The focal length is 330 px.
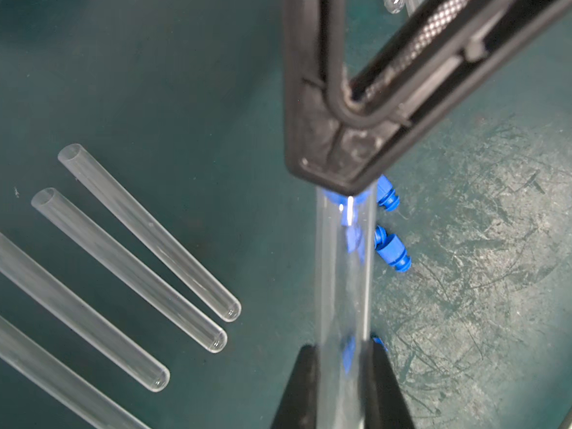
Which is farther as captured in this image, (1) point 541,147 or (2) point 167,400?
(2) point 167,400

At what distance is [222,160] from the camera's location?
22.2cm

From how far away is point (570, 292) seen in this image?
18.7 centimetres

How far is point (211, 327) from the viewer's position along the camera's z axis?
0.226 m

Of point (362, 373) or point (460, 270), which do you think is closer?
point (362, 373)

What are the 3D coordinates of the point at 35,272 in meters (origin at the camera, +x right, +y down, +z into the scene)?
(-0.159, 0.033, 0.246)

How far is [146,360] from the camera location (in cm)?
23.5

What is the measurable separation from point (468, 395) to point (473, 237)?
0.094m

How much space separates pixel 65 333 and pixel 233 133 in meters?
0.162

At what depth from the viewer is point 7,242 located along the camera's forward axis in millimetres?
249

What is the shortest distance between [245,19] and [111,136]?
0.115m

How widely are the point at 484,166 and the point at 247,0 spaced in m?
0.189

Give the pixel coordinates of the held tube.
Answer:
(341, 283)

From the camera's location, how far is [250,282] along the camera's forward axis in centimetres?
22.2

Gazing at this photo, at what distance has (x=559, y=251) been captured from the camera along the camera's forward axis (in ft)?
0.612

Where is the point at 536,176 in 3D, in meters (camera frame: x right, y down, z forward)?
(0.163, -0.023, 0.187)

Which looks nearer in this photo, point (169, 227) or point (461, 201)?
point (461, 201)

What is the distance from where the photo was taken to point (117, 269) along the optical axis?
0.236m
